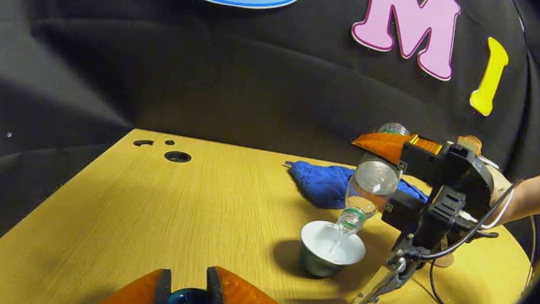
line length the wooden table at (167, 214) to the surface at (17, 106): 456 mm
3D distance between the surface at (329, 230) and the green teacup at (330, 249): 30 mm
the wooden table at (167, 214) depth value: 309 mm
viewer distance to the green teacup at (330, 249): 285 mm
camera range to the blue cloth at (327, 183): 485 mm
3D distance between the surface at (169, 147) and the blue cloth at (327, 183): 346 mm
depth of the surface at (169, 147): 534 mm
